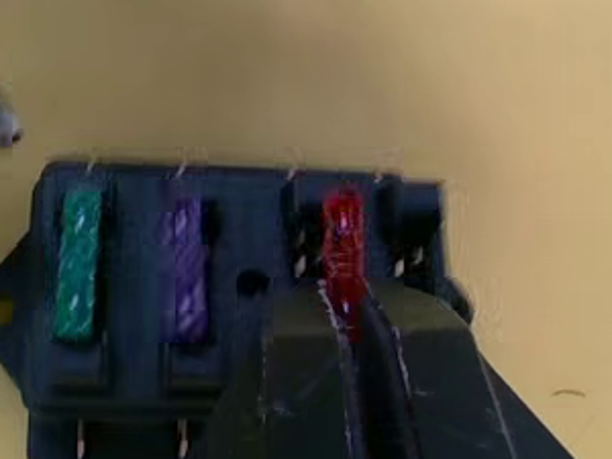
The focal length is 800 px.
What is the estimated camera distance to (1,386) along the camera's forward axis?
0.127 metres

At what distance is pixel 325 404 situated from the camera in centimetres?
6.8

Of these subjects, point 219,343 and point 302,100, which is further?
point 302,100

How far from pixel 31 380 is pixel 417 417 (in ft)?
0.217

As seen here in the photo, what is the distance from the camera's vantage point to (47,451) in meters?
0.118

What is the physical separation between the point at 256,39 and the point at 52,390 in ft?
0.256

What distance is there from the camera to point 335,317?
0.312 feet

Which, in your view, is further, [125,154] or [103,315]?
[125,154]

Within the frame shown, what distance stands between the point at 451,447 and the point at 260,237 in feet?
0.206

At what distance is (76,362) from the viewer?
0.110 m

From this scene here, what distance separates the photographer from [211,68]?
0.150m

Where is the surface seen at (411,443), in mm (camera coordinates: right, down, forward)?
(9, 18, 67)

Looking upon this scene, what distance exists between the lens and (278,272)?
0.122 meters

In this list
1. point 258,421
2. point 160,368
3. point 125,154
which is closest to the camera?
point 258,421

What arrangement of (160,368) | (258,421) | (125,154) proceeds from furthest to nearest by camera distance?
1. (125,154)
2. (160,368)
3. (258,421)

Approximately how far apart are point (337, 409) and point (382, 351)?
13 millimetres

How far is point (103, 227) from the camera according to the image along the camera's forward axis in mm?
117

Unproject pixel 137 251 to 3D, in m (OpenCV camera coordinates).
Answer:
(-0.025, 0.003, 0.119)

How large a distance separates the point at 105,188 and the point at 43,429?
0.122ft

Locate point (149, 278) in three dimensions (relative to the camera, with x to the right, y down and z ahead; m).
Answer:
(-0.023, 0.007, 0.118)

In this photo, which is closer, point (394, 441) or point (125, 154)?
point (394, 441)

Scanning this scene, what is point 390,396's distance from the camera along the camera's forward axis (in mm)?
72

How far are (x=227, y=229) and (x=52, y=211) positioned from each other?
26mm
